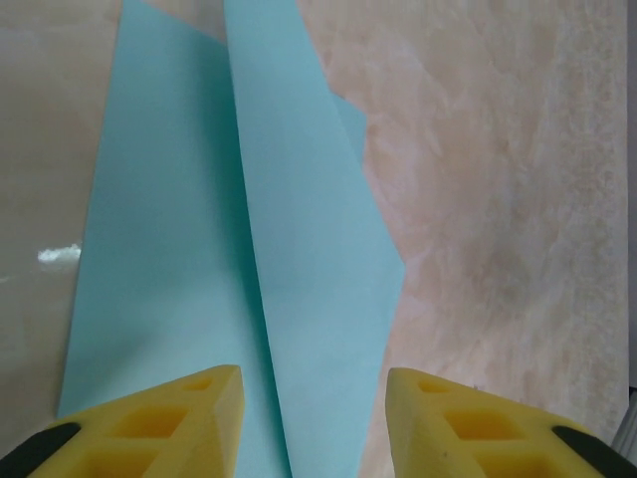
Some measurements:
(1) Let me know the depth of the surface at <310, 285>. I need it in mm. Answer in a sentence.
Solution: The estimated depth of the surface at <310, 285> from the camera is 141 mm.
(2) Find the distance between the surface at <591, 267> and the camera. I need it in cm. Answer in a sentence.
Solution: The surface at <591, 267> is at a depth of 40.1 cm.
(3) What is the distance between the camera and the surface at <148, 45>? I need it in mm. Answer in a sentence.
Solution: The surface at <148, 45> appears at a camera distance of 104 mm.
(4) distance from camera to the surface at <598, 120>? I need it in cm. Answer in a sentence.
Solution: The depth of the surface at <598, 120> is 41.0 cm.
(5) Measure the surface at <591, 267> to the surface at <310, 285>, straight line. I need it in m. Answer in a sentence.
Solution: As the crow flies, the surface at <591, 267> to the surface at <310, 285> is 0.390 m.
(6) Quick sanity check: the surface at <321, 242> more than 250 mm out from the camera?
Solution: No
